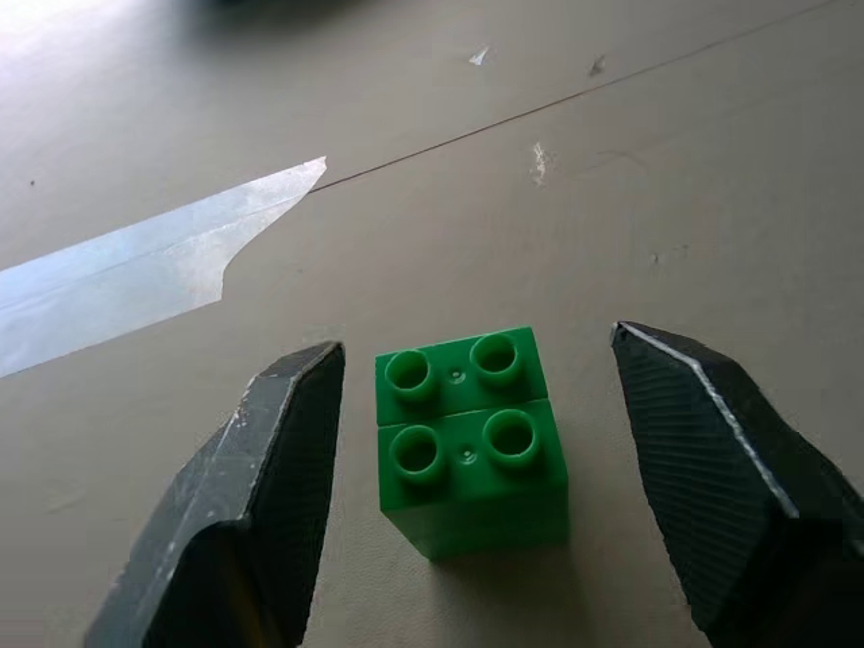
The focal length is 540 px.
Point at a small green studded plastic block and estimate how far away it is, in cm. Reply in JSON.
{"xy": [470, 440], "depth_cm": 9.5}
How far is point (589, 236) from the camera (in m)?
0.164
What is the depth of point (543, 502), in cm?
9.3
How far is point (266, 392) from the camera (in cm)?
7.8
